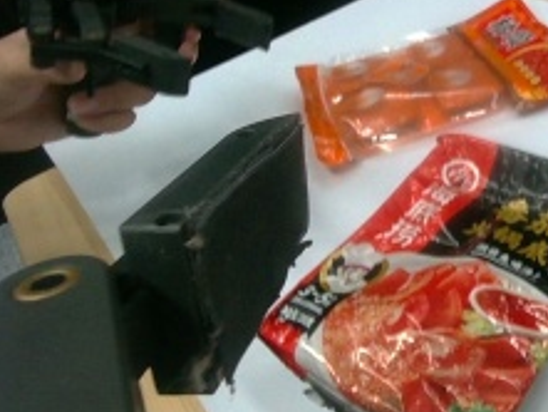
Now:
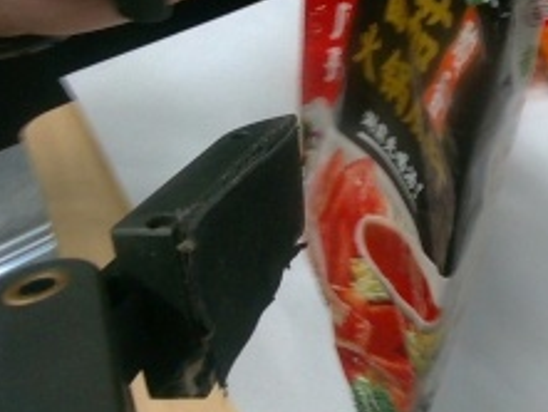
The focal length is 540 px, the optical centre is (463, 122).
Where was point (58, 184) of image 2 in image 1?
[36, 247]
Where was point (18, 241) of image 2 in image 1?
out of view
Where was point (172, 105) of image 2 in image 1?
[149, 160]
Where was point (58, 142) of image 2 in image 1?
[36, 207]
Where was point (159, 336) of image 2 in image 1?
on the gripper
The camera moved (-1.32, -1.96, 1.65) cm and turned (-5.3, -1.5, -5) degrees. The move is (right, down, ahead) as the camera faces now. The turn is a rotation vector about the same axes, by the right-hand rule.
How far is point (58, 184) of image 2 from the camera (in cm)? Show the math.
In image 1: (36, 247)
Lens distortion: small
Without the rotation = (36, 247) rotated by (5.3, 1.5, 5) degrees = (57, 158)
Shift in y = 158 - 184 = -26 px
Pixels from centre = 158 - 122 = 36 px
Depth = (focal length * move down - pixels from centre * move ahead) / shift = (540 * (-1.96) - 36 * 1.65) / (-26) = (-1058.4 - 59.4) / (-26) = -1117.8 / (-26) = 43.0 cm
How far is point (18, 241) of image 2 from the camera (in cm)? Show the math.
In image 1: out of view, so can't triangulate
Depth ~ 119.3 cm
